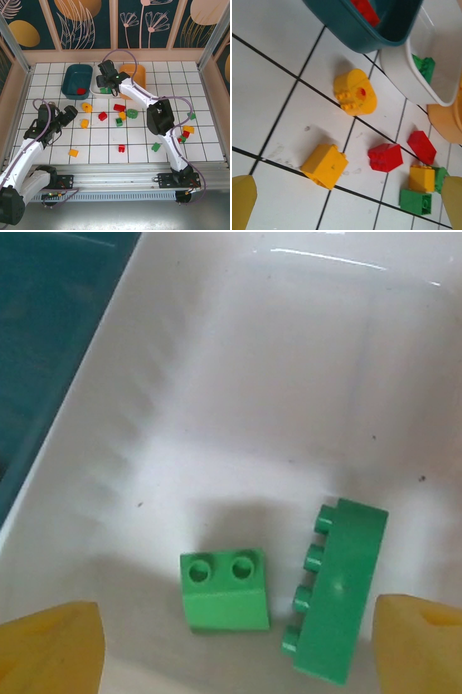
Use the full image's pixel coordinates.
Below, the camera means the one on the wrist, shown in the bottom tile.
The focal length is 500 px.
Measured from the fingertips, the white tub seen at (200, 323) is 7 inches away.
